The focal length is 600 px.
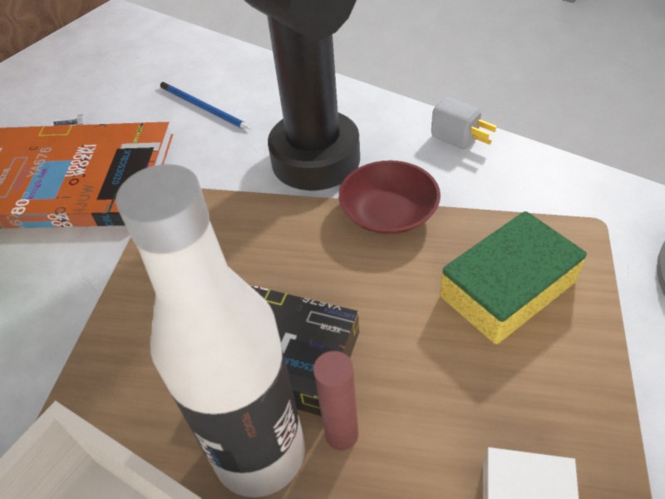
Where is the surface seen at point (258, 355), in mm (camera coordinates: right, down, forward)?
(-33, 48, 274)

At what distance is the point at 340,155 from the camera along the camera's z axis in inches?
20.81

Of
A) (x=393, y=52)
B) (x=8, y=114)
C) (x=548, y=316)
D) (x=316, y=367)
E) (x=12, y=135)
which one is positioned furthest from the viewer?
(x=393, y=52)

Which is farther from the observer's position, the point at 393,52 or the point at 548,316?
the point at 393,52

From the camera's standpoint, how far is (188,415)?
0.978ft

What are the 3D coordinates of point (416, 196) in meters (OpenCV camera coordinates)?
(0.073, -0.046, 0.526)

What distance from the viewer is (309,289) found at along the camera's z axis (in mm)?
475

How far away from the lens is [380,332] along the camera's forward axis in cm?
44.5

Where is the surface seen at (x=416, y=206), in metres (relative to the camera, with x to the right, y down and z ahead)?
(0.073, -0.037, 0.520)

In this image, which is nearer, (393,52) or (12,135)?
(12,135)

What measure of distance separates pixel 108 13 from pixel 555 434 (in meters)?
0.739

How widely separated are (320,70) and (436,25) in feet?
6.635

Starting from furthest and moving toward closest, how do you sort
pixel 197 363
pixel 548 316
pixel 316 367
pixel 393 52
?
pixel 393 52 > pixel 548 316 > pixel 316 367 > pixel 197 363

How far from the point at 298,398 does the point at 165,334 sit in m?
0.156

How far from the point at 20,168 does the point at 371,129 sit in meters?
0.338

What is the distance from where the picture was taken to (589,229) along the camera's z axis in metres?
0.496

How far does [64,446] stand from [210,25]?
2338mm

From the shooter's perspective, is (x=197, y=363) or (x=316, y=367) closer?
(x=197, y=363)

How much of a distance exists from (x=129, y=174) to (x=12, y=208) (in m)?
0.104

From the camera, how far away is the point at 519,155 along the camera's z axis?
56.4 centimetres

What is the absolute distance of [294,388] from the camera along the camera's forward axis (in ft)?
1.268

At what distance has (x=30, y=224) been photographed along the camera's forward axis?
0.538 m

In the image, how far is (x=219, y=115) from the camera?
0.626 meters
